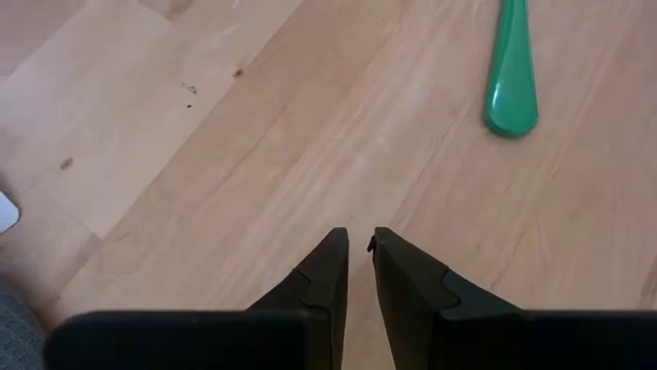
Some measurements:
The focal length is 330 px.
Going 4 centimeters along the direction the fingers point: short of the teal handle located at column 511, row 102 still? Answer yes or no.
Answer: yes
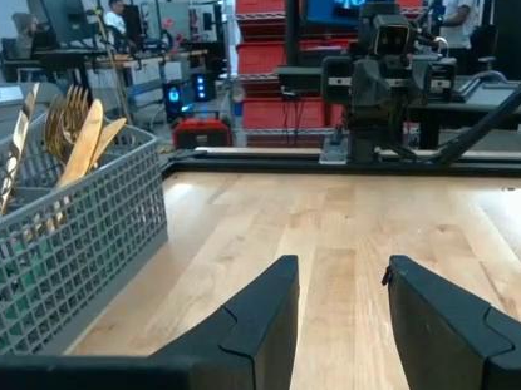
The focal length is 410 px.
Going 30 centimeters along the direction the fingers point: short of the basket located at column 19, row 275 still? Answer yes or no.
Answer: no
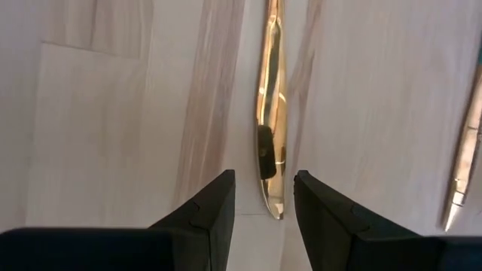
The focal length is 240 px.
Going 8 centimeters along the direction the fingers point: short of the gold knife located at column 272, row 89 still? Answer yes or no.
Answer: no
